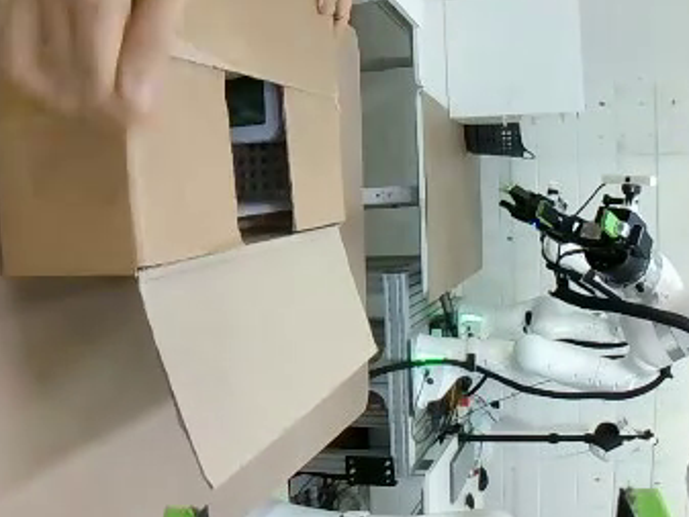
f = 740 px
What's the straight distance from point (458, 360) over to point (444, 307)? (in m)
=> About 0.45 m
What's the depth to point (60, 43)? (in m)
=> About 0.32 m
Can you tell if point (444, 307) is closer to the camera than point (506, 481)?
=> Yep
